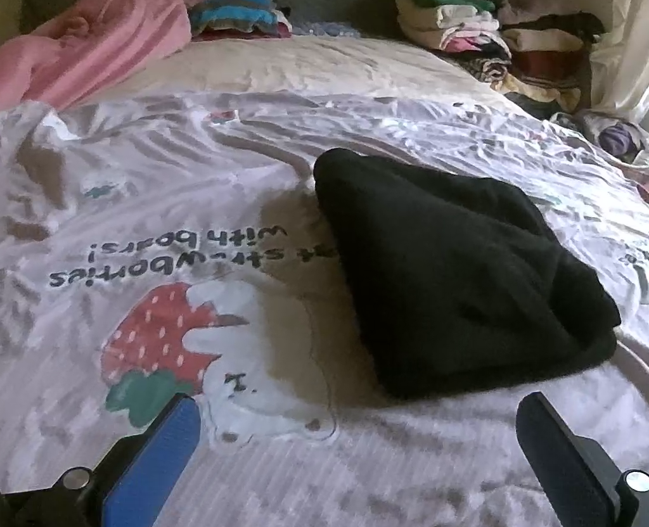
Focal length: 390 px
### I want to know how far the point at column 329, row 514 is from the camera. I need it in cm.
16.6

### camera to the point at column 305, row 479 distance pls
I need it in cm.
18.2

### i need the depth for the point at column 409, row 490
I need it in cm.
17.8

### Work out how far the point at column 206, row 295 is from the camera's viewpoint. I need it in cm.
28.2

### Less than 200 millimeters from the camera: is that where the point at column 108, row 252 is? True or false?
False

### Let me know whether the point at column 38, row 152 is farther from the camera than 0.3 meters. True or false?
True

